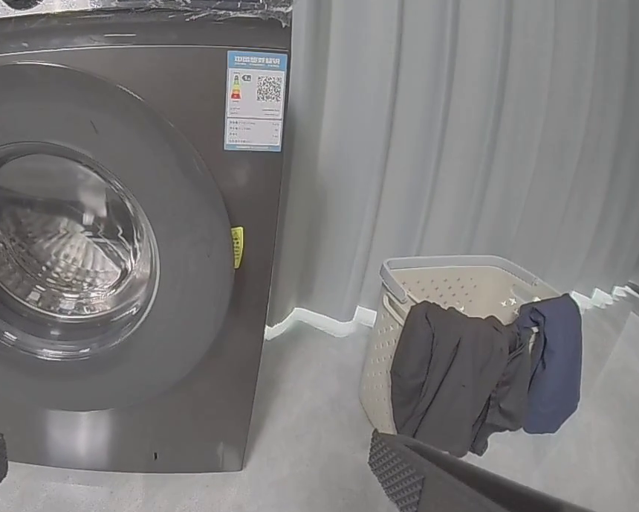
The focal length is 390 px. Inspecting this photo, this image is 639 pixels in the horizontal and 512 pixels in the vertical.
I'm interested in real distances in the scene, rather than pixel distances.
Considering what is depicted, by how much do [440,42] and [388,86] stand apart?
21.0 cm

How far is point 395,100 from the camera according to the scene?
108.5 centimetres

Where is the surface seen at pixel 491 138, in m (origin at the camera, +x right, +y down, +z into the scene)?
(0.536, -0.343, 1.175)

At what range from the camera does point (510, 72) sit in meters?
1.177

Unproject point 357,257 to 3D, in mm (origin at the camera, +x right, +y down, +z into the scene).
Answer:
(108, 6, 1155)

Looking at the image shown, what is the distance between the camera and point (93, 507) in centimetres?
52.6

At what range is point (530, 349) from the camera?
74.6 centimetres

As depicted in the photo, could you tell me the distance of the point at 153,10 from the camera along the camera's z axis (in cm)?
32.6

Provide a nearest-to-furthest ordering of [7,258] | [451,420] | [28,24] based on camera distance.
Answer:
[28,24] → [7,258] → [451,420]

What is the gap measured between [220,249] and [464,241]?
1033mm

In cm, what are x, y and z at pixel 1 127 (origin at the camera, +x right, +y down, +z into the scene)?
(-32.3, -14.0, 29.9)

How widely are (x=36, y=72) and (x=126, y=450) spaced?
60.2cm

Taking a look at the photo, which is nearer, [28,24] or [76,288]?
[28,24]

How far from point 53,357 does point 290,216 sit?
707 mm

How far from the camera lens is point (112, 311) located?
1.547ft

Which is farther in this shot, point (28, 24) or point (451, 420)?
point (451, 420)

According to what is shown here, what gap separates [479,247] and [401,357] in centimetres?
82.4

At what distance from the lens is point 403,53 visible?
40.65 inches

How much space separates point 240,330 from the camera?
0.528 m

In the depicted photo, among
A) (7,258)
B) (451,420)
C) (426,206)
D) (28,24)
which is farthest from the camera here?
(426,206)

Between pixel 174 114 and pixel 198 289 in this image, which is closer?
pixel 174 114

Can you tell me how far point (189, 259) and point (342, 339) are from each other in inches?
32.26

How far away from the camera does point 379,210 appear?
1205mm
